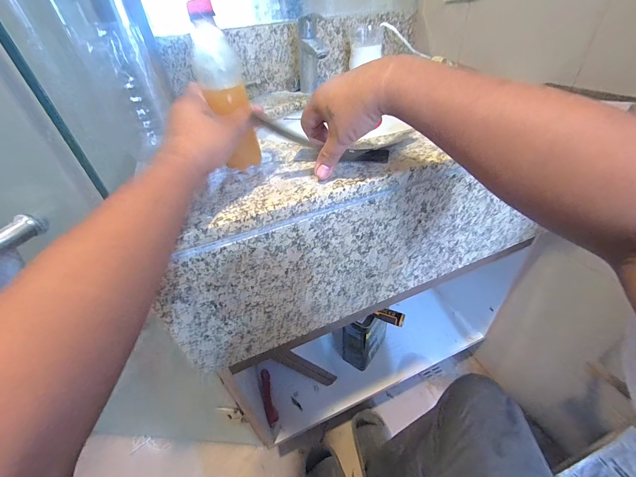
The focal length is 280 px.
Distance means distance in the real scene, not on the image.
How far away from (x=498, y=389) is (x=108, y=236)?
687 millimetres

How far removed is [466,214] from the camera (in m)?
0.460

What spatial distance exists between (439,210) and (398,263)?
106mm

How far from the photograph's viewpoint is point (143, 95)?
0.511 meters

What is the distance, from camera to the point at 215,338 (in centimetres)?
39.2

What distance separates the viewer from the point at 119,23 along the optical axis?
0.461 metres

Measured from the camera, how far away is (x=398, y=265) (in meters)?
0.470

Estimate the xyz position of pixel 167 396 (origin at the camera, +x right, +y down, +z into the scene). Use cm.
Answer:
(-53.0, 55.7, 97.5)

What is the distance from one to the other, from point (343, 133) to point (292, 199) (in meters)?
0.092

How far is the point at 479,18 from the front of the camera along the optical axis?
2.245 feet

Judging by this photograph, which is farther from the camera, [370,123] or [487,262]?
[487,262]

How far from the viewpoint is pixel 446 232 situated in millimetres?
471

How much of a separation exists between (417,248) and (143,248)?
390mm

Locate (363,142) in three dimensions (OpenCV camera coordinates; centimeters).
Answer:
(7.1, -15.1, 43.8)

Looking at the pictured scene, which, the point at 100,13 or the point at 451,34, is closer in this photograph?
the point at 100,13

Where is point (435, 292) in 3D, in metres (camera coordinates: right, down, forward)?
(0.463, 0.213, 1.094)

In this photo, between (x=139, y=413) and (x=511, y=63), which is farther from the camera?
(x=139, y=413)

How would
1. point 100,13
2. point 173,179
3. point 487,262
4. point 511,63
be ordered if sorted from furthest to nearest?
point 487,262
point 511,63
point 100,13
point 173,179

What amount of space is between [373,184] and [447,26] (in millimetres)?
729

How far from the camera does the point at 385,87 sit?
0.838 feet

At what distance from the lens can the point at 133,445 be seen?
36.38 inches

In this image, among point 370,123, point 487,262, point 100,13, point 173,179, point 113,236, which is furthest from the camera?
point 487,262

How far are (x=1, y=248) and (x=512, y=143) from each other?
54.3 centimetres
